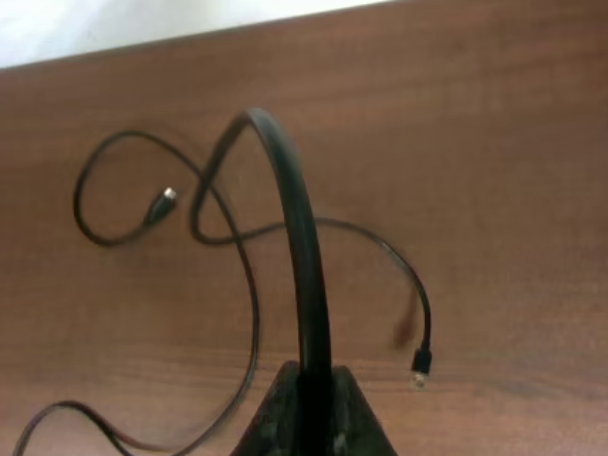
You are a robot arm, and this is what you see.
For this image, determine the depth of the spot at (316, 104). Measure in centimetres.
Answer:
about 51.0 cm
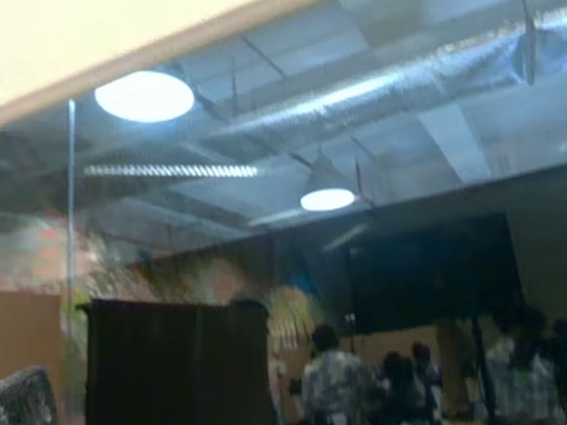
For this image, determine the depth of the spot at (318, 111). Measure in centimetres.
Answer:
about 135.4 cm
